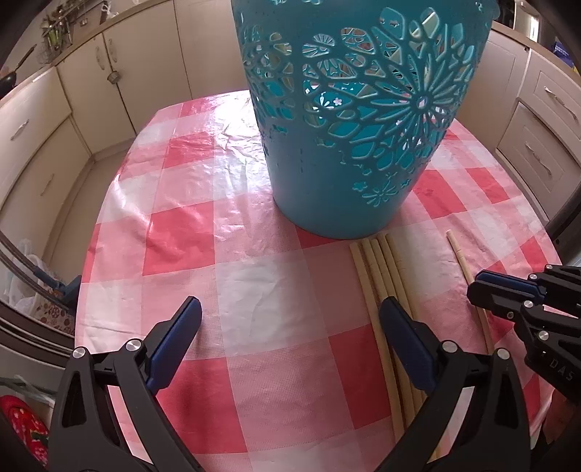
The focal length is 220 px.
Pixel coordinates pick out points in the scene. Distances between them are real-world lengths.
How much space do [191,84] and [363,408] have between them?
46.23 inches

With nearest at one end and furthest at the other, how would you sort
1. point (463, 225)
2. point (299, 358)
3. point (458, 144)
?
point (299, 358) → point (463, 225) → point (458, 144)

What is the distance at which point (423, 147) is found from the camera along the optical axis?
8.2 cm

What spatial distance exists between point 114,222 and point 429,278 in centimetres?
24.7

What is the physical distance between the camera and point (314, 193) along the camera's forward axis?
11.5cm

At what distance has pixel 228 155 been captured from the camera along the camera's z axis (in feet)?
0.639

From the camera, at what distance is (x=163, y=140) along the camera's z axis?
0.704 ft

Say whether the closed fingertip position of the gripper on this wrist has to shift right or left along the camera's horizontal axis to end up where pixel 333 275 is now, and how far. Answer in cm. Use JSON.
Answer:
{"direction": "right", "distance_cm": 2.7}

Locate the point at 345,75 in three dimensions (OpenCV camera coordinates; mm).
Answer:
(19, -53, 59)

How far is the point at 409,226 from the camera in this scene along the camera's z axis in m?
0.150

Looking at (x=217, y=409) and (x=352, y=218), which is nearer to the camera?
(x=217, y=409)

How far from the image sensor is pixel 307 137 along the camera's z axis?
0.284 ft

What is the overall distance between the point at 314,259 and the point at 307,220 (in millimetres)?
24

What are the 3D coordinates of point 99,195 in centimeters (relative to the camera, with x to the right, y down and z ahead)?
(-92.6, -19.8, 78.4)

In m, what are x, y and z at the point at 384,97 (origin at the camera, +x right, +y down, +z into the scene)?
(0.033, -0.047, 0.060)

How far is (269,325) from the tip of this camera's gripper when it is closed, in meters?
0.024

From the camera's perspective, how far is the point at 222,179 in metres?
0.177

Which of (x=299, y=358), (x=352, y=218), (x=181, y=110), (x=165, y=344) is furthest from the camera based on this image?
(x=181, y=110)

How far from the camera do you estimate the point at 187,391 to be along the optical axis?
3.51 inches

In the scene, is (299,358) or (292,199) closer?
(299,358)

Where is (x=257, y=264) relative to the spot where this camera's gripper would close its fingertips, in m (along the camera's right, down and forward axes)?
(-0.019, -0.018, 0.004)

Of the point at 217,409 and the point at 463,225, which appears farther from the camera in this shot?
the point at 463,225

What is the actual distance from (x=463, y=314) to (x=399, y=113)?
0.432ft

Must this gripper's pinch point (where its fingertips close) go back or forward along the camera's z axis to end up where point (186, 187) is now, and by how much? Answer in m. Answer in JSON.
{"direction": "forward", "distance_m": 0.041}

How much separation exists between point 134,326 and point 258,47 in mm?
160

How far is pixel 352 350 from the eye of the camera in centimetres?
10.4

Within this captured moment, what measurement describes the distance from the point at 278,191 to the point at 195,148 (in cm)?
12.5
